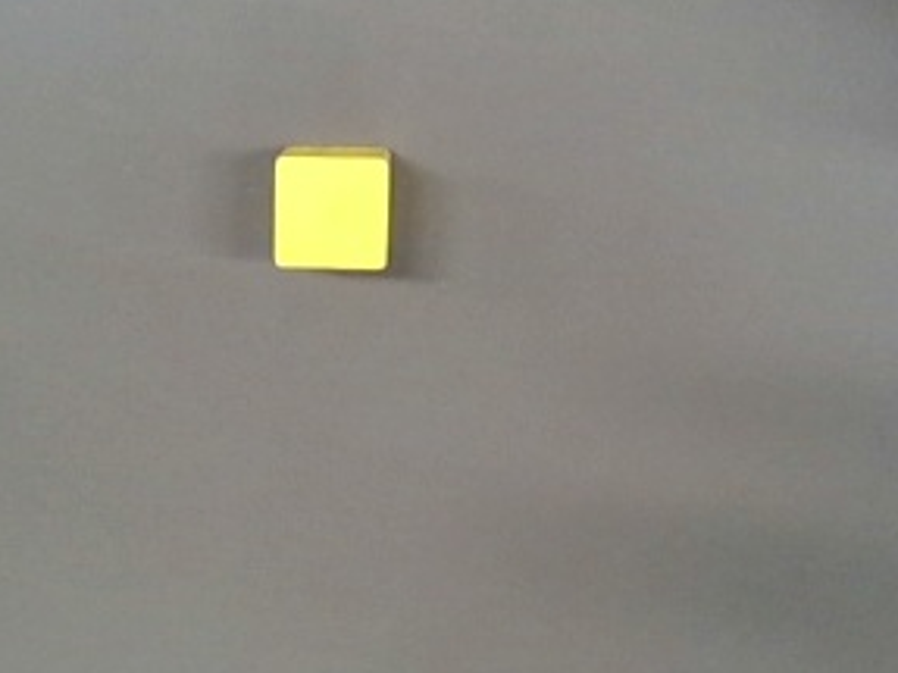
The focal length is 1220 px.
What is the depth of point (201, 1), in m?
0.562
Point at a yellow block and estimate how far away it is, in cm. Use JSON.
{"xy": [330, 192], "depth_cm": 52.8}
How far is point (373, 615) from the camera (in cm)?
62.6
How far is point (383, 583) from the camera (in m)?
0.622
